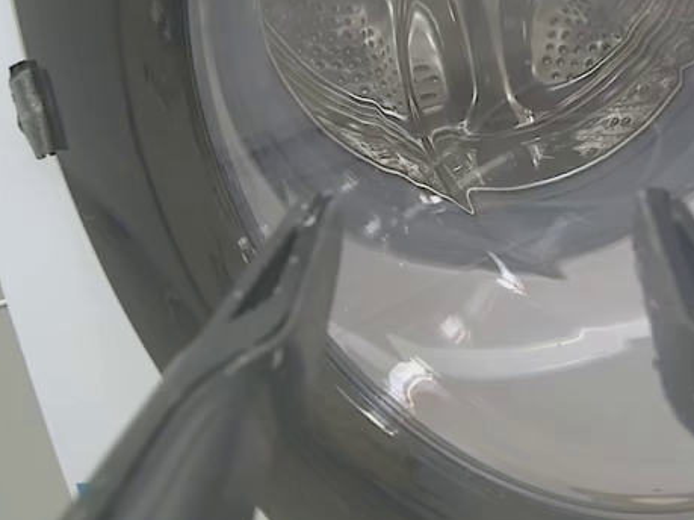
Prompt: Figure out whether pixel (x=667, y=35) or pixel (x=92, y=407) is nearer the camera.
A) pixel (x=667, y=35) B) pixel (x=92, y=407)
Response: A

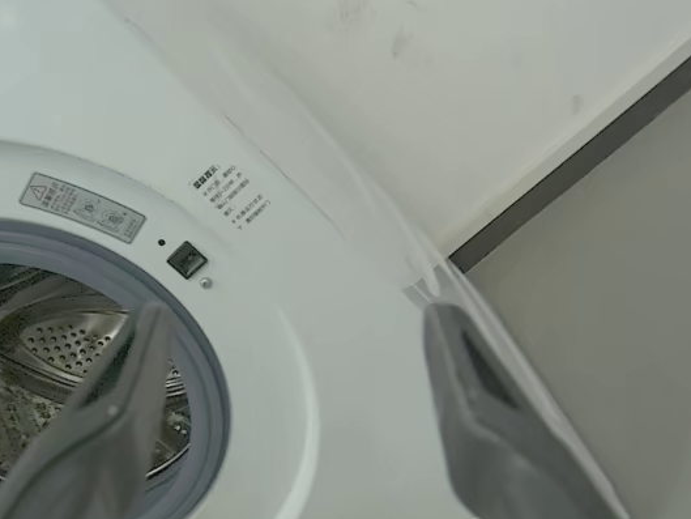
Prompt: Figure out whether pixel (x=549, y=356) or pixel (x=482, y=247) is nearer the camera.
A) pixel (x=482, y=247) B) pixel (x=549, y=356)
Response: B

